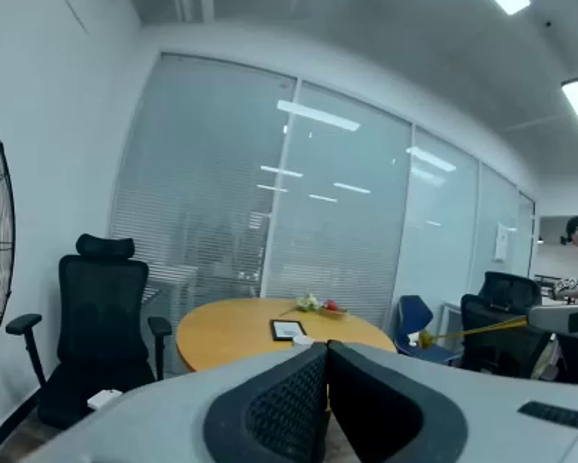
### Distance of the spot at (353,109) from the lens, in metres?
Approx. 1.56 m.

### At what distance from the camera does the spot at (336,321) appear, in metres?
Approx. 1.13 m.

### Check whether the distance from the camera to the spot at (228,268) is below 2.9 m.
Yes.

### Which is at a greater distance from the camera, the spot at (451,293) or the spot at (276,327)?
The spot at (451,293).

### How far back from the lens is the spot at (128,145), in metres?
Approx. 1.28 m.

### What distance is the spot at (413,103) from the camera at, in metres?
Approx. 1.67 m.

### In the actual world, the spot at (353,109) is how far from the spot at (228,268), in metres?
Approx. 1.54 m.

